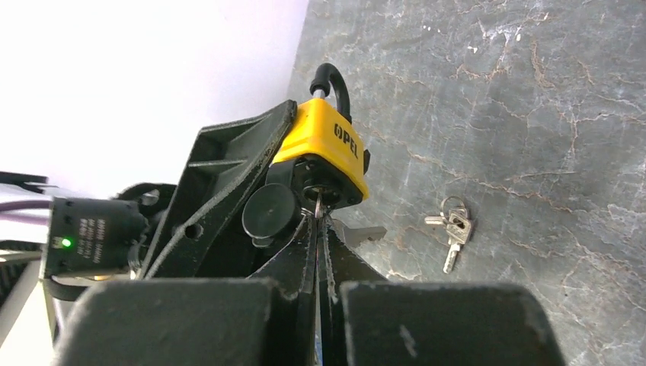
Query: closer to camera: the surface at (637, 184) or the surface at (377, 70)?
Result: The surface at (637, 184)
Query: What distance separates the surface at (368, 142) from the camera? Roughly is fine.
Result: 336 mm
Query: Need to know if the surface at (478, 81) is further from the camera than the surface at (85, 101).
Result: No
